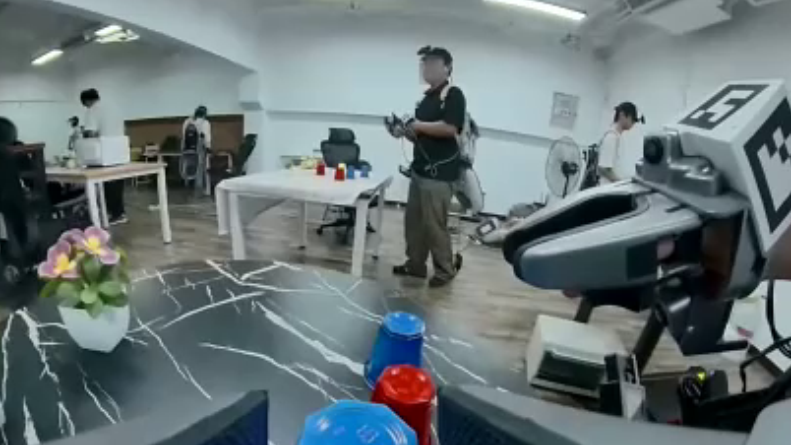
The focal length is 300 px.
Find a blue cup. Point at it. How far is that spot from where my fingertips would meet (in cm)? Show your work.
Where the fingertips would meet: pixel (374, 384), depth ≈ 11.0 cm
Blue cup: pixel (398, 345), depth ≈ 30.4 cm
Forward = object depth − fingertip depth = 30.4 − 11.0 = 19.4 cm
Right of the fingertips ≈ 3.9 cm
Down from the fingertips ≈ 5.0 cm
Distance = √(forward² + right² + down²) = √(19.4² + 3.9² + 5.0²) = 20.4 cm
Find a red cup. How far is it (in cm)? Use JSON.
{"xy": [402, 388], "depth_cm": 23.0}
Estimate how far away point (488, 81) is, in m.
3.825
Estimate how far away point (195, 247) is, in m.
2.496
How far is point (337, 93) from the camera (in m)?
4.152
